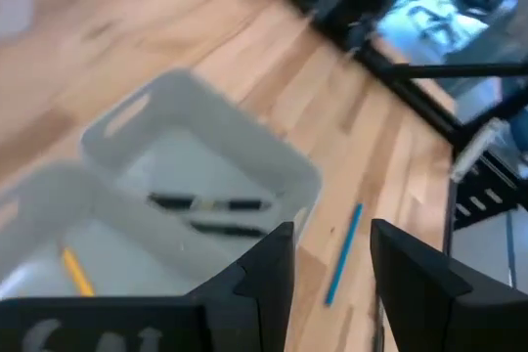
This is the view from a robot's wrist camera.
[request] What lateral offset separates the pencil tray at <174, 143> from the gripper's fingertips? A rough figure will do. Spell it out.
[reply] one hundred fifty-six millimetres left
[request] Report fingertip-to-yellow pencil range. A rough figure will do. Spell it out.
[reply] two hundred fifty-two millimetres
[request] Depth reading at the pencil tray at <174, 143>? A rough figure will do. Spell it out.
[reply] three hundred fifty-nine millimetres
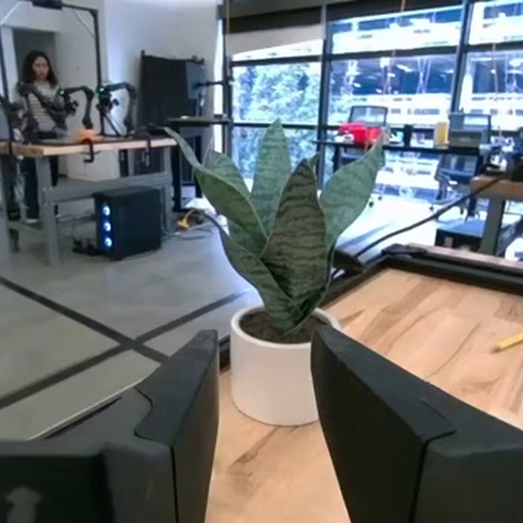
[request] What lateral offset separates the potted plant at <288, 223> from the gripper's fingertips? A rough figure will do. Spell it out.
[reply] thirty-six millimetres right
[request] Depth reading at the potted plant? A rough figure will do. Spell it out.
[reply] three hundred twenty-seven millimetres
